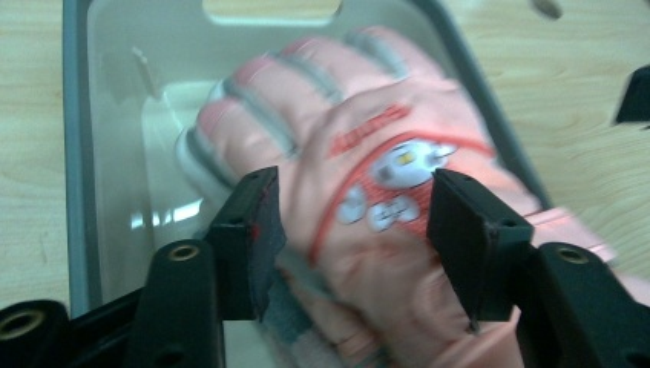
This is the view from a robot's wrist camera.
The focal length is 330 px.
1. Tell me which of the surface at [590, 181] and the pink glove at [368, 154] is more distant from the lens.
surface at [590, 181]
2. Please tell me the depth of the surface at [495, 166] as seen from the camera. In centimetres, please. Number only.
10.9
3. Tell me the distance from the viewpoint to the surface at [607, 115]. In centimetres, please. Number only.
36.2
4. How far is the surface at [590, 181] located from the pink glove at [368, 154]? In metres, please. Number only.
0.307
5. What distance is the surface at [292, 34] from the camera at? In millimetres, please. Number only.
217
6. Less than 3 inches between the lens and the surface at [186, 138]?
No
